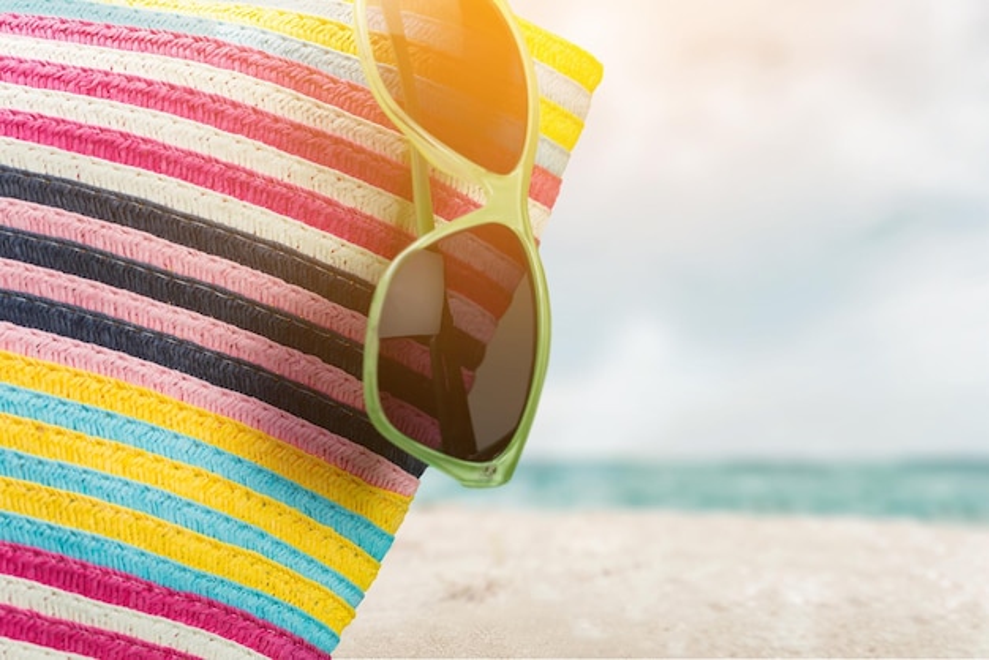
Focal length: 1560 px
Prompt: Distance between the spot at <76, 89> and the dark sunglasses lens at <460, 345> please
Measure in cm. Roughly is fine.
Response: 12

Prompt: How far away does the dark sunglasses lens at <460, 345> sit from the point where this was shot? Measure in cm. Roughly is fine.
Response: 39

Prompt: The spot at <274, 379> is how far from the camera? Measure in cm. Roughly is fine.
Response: 39

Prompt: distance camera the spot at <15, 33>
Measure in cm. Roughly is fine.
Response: 41

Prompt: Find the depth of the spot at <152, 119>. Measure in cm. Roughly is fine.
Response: 40

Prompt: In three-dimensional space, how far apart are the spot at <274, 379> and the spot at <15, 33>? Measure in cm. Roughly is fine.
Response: 12

